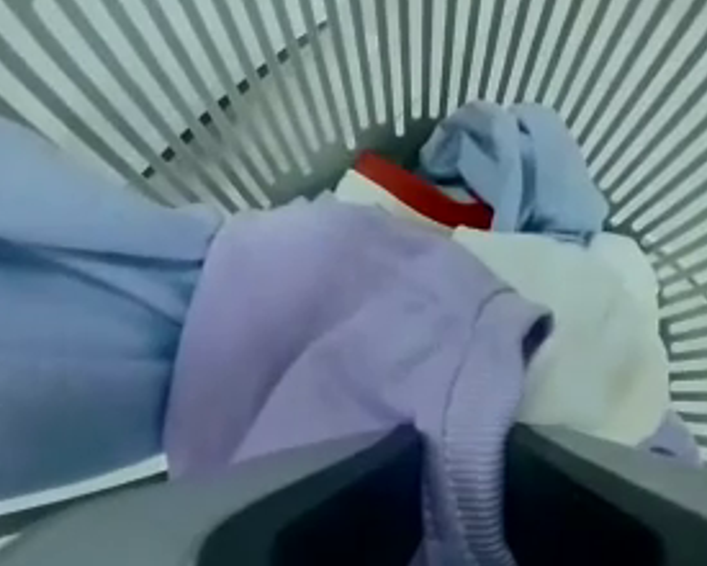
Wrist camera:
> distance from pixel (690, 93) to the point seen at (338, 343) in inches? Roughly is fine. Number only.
8
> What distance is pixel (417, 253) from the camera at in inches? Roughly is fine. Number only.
5
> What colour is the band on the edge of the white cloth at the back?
red
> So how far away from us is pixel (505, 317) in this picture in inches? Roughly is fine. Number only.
4
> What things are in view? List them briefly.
clothes, slatted basket, gripper fingers
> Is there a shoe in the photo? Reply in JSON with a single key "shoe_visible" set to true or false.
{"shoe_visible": false}
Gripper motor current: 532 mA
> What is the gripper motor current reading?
532 mA
